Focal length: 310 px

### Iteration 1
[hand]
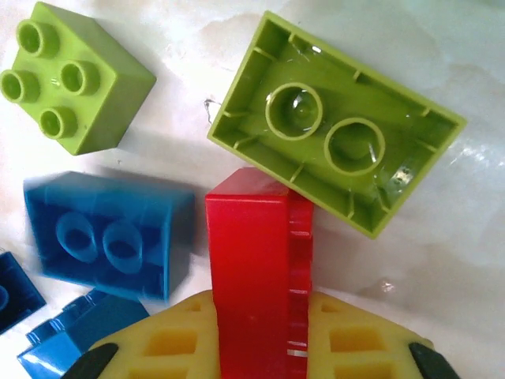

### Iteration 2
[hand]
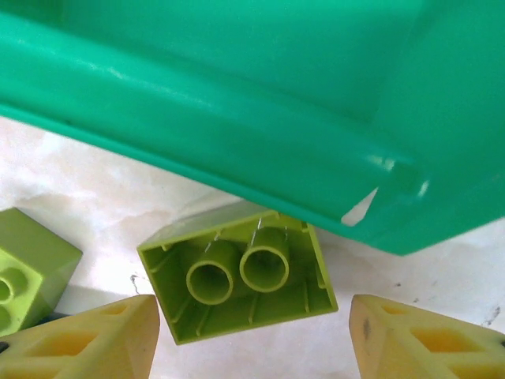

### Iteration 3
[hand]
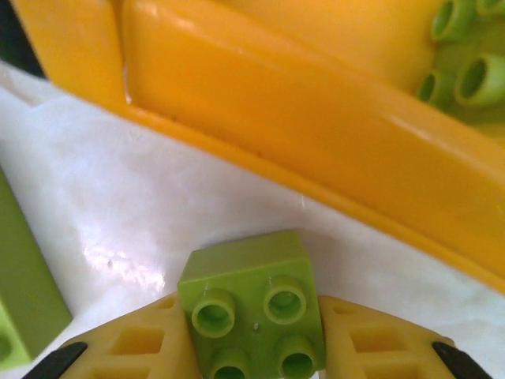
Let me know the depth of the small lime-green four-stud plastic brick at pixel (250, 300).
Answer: Approximately 7.5 centimeters.
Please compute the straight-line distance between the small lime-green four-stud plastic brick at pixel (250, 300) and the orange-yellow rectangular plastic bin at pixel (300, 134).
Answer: Approximately 4.5 centimeters.
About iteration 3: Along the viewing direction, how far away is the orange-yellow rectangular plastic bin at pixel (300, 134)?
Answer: Approximately 4.8 centimeters.
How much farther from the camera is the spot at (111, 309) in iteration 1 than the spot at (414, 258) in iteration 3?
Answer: 2.5 centimeters.
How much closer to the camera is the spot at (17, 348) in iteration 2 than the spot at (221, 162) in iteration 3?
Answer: 2.9 centimeters.
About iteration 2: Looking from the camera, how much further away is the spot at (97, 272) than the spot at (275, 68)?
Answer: Approximately 2.5 centimeters.
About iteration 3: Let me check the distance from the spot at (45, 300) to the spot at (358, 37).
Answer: Approximately 11.6 centimeters.
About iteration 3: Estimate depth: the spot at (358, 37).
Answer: Approximately 8.0 centimeters.
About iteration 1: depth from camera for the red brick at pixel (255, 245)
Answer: Approximately 7.1 centimeters.
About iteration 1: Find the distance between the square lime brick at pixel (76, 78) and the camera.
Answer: Approximately 9.0 centimeters.
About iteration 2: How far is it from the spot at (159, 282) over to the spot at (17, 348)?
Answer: Approximately 3.5 centimeters.
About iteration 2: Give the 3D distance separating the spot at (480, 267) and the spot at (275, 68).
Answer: Approximately 8.9 centimeters.
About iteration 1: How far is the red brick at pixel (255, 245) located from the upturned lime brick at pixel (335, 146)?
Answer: Approximately 3.9 centimeters.
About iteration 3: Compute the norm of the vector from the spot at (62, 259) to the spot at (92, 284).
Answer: Approximately 1.2 centimeters.
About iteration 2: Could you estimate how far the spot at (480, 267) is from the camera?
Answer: Approximately 9.7 centimeters.
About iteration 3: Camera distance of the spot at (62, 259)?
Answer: Approximately 9.7 centimeters.
